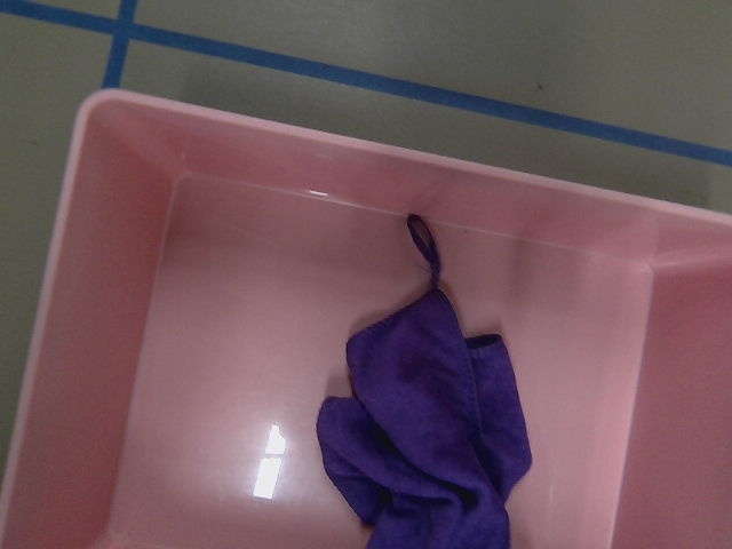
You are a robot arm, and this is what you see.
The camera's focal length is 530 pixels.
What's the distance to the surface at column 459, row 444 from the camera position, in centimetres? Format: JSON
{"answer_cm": 29.3}
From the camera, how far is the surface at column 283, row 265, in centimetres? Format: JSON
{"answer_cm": 32.2}
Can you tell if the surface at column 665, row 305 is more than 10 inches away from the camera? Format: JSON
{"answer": true}
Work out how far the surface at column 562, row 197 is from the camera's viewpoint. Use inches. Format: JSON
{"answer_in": 9.4}
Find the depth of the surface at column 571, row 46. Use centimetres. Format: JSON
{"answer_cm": 33.9}
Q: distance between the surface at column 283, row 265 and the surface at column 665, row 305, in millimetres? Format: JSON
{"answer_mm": 234}
